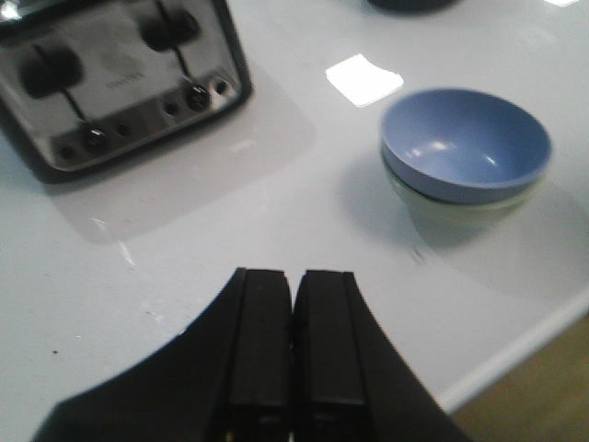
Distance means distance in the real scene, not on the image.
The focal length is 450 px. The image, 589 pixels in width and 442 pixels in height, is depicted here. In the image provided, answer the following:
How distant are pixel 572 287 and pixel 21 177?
0.561 m

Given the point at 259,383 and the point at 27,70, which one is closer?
the point at 259,383

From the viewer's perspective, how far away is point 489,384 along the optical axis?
0.316 meters

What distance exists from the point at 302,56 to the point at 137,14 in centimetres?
25.4

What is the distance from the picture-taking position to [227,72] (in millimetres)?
495

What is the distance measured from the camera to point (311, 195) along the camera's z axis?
44.5cm

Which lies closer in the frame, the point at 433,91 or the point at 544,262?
the point at 544,262

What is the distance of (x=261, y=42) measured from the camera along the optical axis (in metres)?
0.652

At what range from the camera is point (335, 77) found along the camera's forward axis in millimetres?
574

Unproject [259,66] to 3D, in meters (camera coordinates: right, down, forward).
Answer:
(-0.049, -0.181, 0.611)

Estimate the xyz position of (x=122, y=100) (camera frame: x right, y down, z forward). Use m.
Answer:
(-0.175, -0.101, 0.462)

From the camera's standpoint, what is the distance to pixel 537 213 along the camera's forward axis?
1.307 ft

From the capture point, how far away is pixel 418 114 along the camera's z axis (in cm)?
42.1

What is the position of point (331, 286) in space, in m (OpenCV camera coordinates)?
(0.009, 0.021, 0.108)

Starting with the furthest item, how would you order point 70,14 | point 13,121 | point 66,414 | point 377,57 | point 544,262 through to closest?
point 377,57 → point 13,121 → point 70,14 → point 544,262 → point 66,414

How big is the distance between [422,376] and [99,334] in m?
0.256

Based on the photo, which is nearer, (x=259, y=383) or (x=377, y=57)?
(x=259, y=383)

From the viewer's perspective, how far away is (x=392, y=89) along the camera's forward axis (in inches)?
21.36

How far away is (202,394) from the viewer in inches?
2.65

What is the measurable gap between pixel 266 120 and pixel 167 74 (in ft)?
0.407

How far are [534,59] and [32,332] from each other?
0.600 metres

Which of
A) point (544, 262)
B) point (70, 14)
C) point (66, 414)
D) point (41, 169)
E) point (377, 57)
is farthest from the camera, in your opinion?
point (377, 57)

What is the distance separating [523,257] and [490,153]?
0.098m
